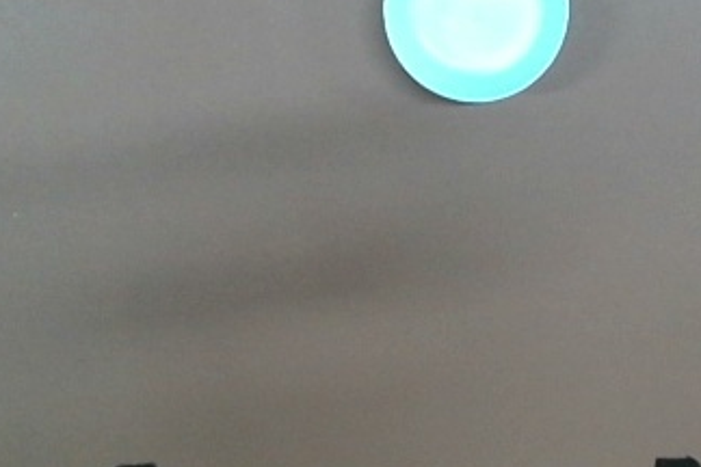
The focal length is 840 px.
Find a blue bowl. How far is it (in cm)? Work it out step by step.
Position in the image: (477, 11)
Opposite edges: (381, 8), (570, 8)
Size in pixels = 570 - 381 = 189 px
Real size ~ 12.6 cm
Depth = focal length * real size / size in pixels = 840 * 12.6 / 189 = 56.0 cm
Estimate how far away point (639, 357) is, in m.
0.635
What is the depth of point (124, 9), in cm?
59.0
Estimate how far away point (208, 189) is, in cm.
61.5
